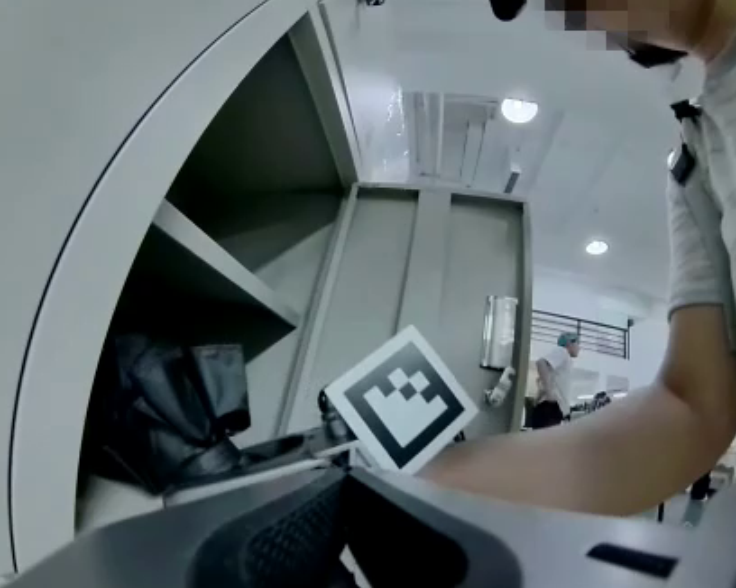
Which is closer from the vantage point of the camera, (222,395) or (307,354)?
(222,395)

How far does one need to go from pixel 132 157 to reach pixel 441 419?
0.630ft

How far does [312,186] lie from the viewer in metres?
0.394

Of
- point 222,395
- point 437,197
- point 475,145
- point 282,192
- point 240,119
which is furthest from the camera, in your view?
point 475,145

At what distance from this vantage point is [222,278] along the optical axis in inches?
8.58

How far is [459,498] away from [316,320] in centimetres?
26.7

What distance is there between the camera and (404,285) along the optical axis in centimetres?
31.9

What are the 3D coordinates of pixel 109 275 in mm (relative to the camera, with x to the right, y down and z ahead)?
(-101, -12, 82)

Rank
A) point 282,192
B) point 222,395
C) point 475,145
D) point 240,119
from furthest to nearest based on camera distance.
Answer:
point 475,145 → point 282,192 → point 240,119 → point 222,395

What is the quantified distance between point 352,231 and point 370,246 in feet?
0.109

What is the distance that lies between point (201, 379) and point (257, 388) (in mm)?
196

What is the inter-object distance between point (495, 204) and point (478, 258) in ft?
0.271

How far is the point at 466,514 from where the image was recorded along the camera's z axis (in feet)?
0.195

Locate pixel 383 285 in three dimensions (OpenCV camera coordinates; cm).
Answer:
(1.8, -1.0, 32.7)

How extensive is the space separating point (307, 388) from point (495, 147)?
6.962 ft

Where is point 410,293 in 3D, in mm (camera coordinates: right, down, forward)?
(49, -1, 316)

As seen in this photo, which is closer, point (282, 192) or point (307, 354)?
point (307, 354)

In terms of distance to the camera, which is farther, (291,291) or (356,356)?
(291,291)

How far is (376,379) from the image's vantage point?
13.9cm

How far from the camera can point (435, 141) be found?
183.6 cm

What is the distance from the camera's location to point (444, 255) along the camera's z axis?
1.067ft

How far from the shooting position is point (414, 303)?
31.1 cm

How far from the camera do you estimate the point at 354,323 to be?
0.317 metres
